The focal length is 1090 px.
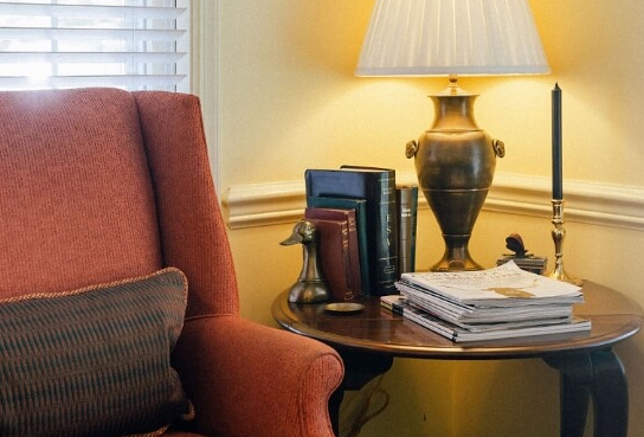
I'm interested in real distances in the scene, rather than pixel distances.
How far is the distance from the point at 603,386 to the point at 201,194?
0.80 meters

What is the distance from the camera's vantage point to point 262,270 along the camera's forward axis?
8.02 feet

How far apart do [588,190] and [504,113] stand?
34 cm

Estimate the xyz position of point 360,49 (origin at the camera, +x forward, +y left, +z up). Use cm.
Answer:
(250, -9, 39)

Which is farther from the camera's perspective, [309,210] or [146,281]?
[309,210]

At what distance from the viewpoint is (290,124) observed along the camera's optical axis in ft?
8.05

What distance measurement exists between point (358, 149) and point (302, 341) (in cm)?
95

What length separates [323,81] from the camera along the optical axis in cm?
250

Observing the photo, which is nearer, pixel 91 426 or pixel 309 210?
pixel 91 426

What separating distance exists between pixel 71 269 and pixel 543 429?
4.00 ft

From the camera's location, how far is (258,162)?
95.1 inches

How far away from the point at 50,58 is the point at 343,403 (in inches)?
41.1

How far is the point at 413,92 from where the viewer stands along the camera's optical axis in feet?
8.65

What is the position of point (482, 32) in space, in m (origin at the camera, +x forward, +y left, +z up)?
(2.15, -0.32, 0.37)

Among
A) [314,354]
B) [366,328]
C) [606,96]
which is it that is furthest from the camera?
[606,96]

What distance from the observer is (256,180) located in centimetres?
241

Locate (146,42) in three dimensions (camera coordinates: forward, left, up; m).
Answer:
(2.29, 0.37, 0.37)

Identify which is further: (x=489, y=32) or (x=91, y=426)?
(x=489, y=32)

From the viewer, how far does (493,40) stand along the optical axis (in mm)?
2155

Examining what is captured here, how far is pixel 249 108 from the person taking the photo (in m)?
2.39

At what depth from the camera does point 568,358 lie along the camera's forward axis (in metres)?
1.91

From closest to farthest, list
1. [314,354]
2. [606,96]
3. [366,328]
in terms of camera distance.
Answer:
[314,354] → [366,328] → [606,96]

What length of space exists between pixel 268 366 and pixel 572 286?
0.59 m
